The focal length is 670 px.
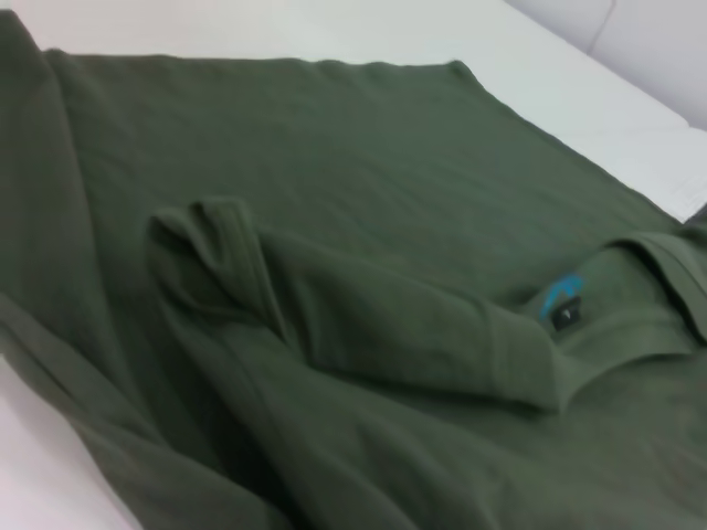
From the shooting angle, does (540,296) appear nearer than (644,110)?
Yes

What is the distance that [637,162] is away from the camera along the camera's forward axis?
639mm

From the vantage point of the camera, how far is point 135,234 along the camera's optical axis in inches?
12.41

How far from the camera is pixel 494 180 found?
0.497 m

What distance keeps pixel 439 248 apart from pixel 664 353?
0.455ft

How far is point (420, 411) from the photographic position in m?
0.287

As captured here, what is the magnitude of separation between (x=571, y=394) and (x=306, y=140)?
0.234 metres

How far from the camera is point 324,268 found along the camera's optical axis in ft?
0.945

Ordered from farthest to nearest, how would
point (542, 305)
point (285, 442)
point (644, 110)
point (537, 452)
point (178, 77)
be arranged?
1. point (644, 110)
2. point (178, 77)
3. point (542, 305)
4. point (537, 452)
5. point (285, 442)

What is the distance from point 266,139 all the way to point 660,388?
0.890 feet

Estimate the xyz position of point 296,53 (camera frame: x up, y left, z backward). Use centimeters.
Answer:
(18.2, 4.2, -56.9)

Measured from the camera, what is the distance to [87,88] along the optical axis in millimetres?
408

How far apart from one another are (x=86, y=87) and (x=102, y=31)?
0.091m

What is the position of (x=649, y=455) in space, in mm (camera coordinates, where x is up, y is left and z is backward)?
(-86, -139, -313)

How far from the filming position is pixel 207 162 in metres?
0.386

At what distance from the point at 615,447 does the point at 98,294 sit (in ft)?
0.780

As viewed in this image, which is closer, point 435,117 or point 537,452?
point 537,452

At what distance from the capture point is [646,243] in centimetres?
43.0

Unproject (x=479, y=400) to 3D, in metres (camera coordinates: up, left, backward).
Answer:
(-0.059, -0.061, -0.306)

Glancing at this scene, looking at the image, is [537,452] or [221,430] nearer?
[221,430]

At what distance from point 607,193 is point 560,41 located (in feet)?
1.539

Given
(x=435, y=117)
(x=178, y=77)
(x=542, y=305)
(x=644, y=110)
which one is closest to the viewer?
(x=542, y=305)

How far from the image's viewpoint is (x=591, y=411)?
0.325 metres
